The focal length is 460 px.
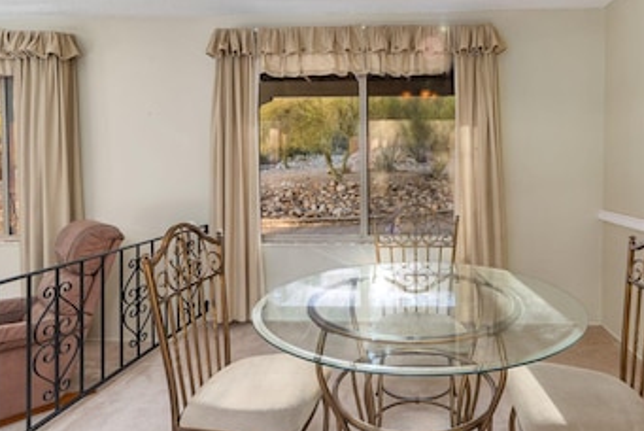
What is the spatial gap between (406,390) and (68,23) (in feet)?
12.2

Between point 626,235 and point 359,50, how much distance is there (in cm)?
227

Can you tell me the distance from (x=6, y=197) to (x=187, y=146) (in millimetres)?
1535

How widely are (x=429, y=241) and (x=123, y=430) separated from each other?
73.5 inches

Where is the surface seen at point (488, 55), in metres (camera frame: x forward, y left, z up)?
(3.12, -1.23, 1.17)

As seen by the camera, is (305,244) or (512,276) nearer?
(512,276)

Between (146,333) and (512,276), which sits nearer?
(512,276)

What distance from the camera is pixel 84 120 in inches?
156

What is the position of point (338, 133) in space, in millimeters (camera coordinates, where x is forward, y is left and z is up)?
(3619, -170, 660)

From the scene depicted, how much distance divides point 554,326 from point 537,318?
91 mm

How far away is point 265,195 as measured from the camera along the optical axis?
3.79 meters

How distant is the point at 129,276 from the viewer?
391cm

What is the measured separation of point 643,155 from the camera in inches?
98.9

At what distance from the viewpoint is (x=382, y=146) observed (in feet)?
11.7

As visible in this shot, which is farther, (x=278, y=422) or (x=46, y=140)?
(x=46, y=140)

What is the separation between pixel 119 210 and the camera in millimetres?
3991

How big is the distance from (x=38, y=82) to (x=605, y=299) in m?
4.54

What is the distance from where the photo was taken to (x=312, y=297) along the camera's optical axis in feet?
6.62

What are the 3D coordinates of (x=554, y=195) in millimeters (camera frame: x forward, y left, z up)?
(3233, -1791, 153)

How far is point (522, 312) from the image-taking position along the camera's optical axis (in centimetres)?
165

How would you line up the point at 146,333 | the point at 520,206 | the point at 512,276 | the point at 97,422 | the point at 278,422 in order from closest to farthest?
the point at 278,422, the point at 512,276, the point at 97,422, the point at 520,206, the point at 146,333

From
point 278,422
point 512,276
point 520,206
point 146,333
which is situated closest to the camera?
point 278,422

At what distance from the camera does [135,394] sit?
9.28 ft
